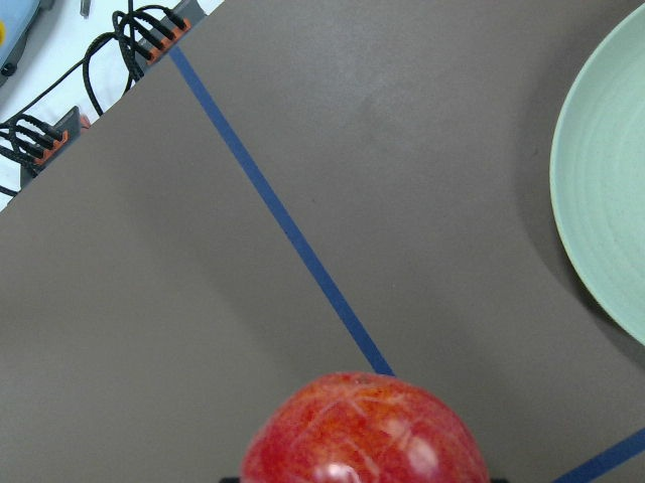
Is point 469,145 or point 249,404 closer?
point 469,145

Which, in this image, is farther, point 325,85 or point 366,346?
point 325,85

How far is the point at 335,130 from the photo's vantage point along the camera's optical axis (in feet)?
1.07

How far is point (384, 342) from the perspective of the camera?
0.30 meters

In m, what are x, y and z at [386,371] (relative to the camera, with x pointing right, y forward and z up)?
(0.041, 0.303, -0.086)

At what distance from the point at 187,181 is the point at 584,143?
0.27m

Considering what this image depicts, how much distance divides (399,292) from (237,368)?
5.08 inches

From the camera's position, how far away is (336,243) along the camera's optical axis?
1.051 ft

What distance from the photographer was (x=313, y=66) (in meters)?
0.33

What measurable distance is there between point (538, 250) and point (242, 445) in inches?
9.38

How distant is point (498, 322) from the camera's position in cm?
28.6

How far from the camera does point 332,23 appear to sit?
33.3 cm

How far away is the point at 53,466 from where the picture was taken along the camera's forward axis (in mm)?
373

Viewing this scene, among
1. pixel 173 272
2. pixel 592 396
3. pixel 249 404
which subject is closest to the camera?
pixel 592 396

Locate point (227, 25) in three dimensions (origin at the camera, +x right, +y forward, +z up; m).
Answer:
(-0.074, 0.358, 0.165)

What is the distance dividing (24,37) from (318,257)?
0.47 meters

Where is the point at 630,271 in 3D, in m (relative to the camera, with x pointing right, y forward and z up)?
(0.174, 0.262, -0.018)

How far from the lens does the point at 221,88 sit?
355mm

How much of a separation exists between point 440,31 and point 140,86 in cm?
23.7

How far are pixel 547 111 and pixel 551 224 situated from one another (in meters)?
0.07

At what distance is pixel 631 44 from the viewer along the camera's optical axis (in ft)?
0.85

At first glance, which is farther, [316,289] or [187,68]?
[187,68]

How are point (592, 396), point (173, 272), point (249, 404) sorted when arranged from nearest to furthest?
point (592, 396) < point (249, 404) < point (173, 272)
